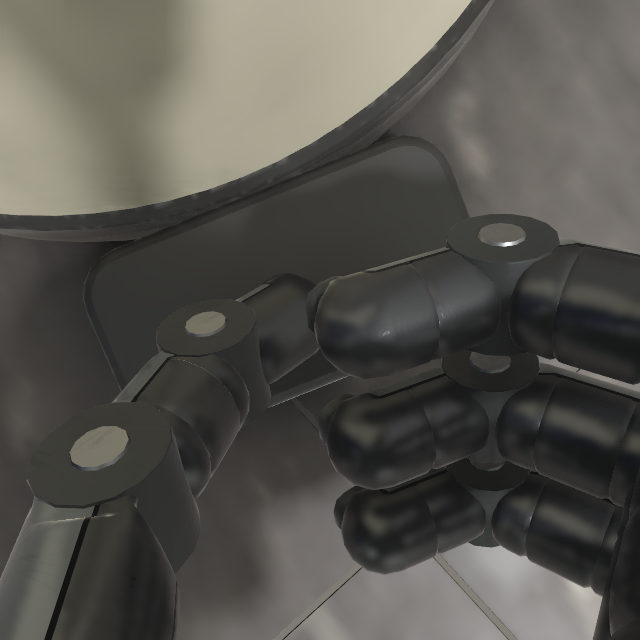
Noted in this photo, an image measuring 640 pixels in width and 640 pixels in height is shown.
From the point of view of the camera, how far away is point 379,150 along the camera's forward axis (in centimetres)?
14.4

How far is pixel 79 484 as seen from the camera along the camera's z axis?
0.09 metres

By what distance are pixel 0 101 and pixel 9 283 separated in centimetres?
10.5

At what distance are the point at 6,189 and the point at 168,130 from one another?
37mm

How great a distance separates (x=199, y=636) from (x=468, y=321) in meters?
0.13

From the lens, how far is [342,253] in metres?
0.15

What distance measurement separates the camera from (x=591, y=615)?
165 millimetres

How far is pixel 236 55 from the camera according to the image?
0.08 metres

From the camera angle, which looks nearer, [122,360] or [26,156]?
[26,156]

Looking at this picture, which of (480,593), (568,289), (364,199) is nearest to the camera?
(568,289)

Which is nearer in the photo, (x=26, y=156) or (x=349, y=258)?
(x=26, y=156)

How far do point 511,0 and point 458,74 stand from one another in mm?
25

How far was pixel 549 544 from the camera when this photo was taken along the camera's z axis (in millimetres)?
104

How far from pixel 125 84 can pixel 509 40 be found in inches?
4.89

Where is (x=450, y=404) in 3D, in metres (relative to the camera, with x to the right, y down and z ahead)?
(0.021, 0.013, 0.097)

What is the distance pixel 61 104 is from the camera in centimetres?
7.9

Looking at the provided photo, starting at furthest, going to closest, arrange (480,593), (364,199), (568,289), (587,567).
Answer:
(480,593) > (364,199) > (587,567) > (568,289)

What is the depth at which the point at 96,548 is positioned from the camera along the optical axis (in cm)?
7.5

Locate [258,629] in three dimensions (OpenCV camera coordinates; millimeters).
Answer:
(-17, 84, 166)

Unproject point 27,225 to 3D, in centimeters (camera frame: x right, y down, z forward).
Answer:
(-6.8, -2.2, 14.2)

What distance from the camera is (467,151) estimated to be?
16.6 cm

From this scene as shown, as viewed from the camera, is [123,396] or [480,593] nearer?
[123,396]

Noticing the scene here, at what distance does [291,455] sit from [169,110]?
102 mm
